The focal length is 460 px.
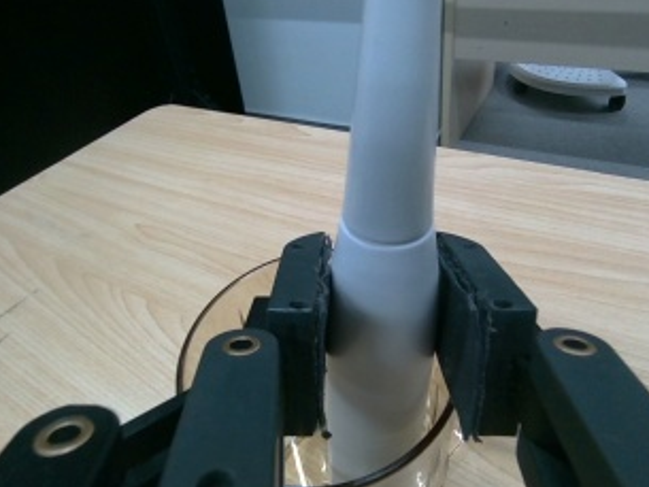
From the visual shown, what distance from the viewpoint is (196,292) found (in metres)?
0.293

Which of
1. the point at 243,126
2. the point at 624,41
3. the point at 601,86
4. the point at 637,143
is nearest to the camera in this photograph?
the point at 243,126

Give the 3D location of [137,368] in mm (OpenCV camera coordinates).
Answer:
(-101, 68, 254)

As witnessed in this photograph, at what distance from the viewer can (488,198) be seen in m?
0.327

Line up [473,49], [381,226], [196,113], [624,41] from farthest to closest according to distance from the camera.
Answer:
[473,49], [624,41], [196,113], [381,226]

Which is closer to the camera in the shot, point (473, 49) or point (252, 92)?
point (473, 49)

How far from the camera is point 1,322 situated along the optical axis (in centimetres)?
29.6

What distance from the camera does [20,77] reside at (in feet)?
3.746

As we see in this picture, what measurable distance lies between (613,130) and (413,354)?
165.0 centimetres

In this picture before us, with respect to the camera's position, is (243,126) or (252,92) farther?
(252,92)

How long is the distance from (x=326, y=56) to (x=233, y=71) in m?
0.302

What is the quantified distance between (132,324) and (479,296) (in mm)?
249

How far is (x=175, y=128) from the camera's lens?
0.485 m

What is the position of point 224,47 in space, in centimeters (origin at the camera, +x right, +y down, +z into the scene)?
(-30.3, -59.7, 141.5)

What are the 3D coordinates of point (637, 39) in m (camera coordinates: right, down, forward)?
(0.710, -0.463, 1.016)

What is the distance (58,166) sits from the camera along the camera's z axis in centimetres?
45.0

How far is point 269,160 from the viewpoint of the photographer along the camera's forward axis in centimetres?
40.8

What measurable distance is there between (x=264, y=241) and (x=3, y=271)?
0.190 metres

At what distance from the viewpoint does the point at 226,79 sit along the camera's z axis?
1475 millimetres

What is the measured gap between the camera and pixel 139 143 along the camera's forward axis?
18.46 inches

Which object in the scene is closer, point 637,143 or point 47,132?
point 47,132

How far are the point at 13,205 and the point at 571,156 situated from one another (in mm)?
1399

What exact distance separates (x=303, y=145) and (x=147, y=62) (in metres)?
1.205
